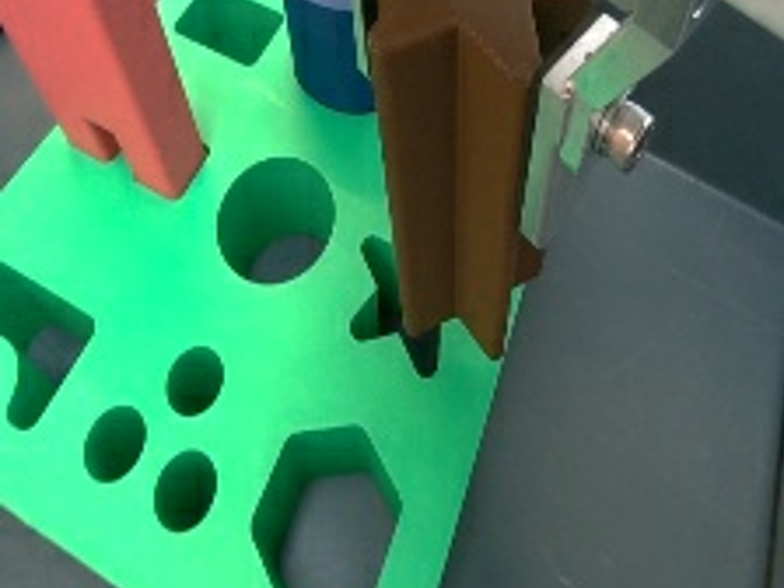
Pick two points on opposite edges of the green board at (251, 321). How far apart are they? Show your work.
True size ≈ 22.6 cm
Opposite edges: (28, 162), (467, 475)
Apparent size = √((467 − 28)² + (475 − 162)²) = 539 px
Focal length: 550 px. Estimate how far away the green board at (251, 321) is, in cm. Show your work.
Distance from the camera = focal length × true size / apparent size = 550 × 22.6 / 539 = 23.1 cm
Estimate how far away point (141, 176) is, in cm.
24.4
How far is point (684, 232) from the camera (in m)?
0.318
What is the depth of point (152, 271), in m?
0.232
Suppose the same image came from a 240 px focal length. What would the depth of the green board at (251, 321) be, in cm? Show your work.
Distance from the camera = focal length × true size / apparent size = 240 × 22.6 / 539 = 10.1 cm
